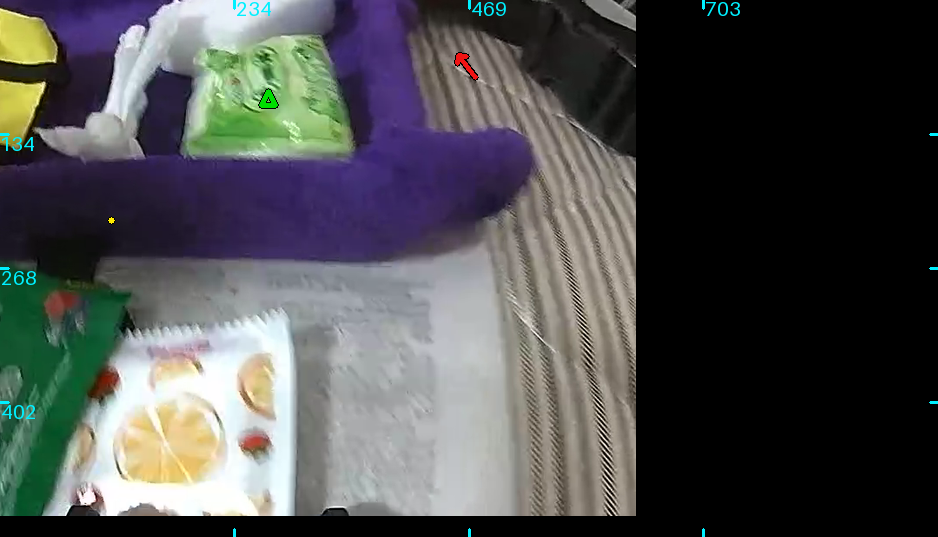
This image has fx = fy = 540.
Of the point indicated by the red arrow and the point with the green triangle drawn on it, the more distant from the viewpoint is the point indicated by the red arrow.
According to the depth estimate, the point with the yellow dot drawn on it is 6.2 in from the camera.
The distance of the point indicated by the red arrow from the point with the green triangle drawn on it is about 5.9 in.
